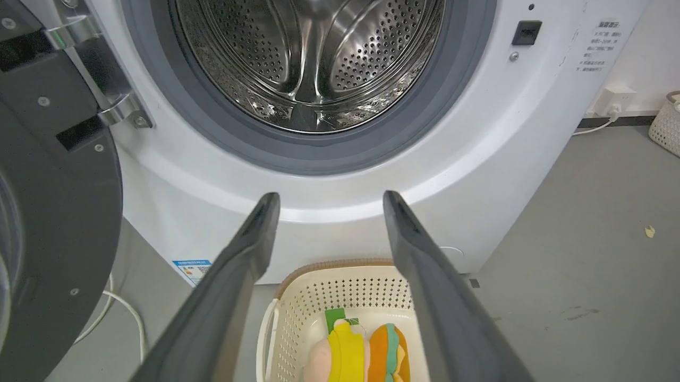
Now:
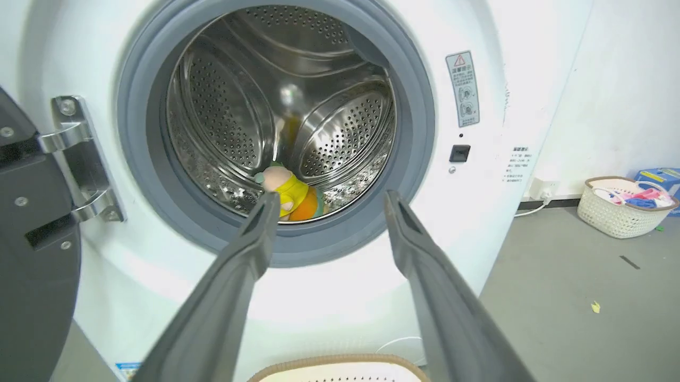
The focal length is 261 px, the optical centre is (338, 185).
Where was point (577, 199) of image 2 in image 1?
[651, 117]
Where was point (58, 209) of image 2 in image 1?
[83, 111]
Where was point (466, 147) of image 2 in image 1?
[536, 24]
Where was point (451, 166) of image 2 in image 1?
[513, 52]
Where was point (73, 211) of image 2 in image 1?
[99, 114]
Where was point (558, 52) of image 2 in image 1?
out of view
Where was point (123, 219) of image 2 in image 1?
[152, 125]
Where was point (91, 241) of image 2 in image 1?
[126, 147]
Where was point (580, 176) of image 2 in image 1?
[662, 89]
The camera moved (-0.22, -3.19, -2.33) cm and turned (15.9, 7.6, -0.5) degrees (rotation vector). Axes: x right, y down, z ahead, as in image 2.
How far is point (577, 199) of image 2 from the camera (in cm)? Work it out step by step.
In image 1: (651, 117)
Lens distortion: too large to triangulate
Depth by eye ≈ 112.6 cm
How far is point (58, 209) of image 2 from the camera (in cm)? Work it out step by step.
In image 1: (83, 111)
Lens distortion: too large to triangulate
Depth by eye ≈ 22.9 cm
